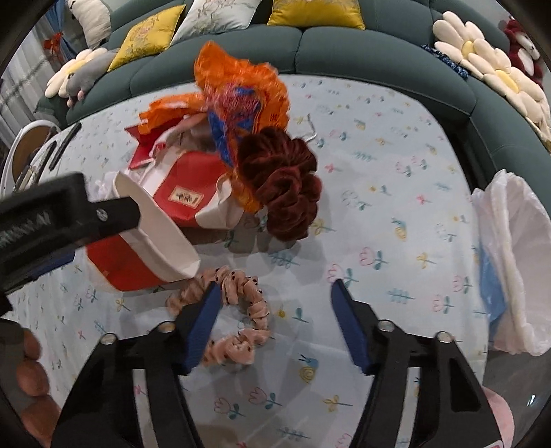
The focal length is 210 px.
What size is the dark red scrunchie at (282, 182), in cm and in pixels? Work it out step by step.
Physical size ≈ 7.6 cm
Edges: (259, 130), (309, 228)
Size in pixels = √((309 − 259)² + (228 − 130)²) = 110 px
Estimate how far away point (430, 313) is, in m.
0.13
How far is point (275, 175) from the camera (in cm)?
12.5
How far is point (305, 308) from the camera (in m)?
0.14
